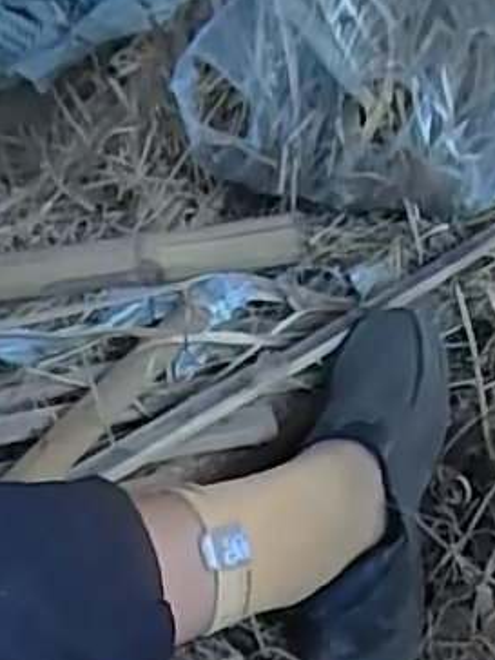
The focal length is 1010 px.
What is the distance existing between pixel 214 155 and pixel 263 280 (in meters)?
0.135

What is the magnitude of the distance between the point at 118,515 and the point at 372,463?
168 mm

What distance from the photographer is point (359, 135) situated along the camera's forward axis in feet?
2.743

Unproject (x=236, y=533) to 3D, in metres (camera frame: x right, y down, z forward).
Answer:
(-0.006, 0.114, 0.558)

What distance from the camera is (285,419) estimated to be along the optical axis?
2.472 ft

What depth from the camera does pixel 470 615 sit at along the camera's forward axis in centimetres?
61.6

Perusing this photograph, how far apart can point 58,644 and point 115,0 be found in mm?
985

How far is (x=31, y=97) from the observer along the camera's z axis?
119.5cm

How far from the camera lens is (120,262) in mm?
885

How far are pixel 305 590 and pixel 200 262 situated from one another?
0.363 m

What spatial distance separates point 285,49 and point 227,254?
0.574 ft

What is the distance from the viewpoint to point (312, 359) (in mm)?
758

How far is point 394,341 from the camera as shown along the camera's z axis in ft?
2.351

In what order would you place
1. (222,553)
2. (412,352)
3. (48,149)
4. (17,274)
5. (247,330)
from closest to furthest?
1. (222,553)
2. (412,352)
3. (247,330)
4. (17,274)
5. (48,149)

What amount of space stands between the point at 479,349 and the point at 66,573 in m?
0.401

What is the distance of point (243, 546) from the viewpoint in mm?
558

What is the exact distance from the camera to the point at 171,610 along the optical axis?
520 mm

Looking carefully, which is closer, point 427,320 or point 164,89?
point 427,320

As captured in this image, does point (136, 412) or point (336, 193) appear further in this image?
point (336, 193)

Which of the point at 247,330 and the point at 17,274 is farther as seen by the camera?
the point at 17,274

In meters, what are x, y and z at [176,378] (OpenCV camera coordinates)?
(-0.054, 0.037, 0.774)

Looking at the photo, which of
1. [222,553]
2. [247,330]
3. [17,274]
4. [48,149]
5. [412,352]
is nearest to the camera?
[222,553]

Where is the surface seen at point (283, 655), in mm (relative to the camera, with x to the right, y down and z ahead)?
(23, 209, 635)
